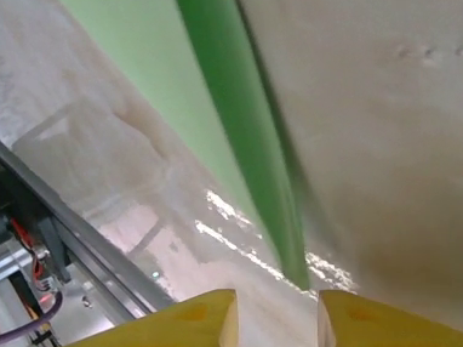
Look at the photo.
Tell me whether the rail at column 70, row 221 is left or right of the end effector.
Left.

How far should the end effector advance along its axis to be level with the rail at column 70, row 221?
Roughly 0.151 m.

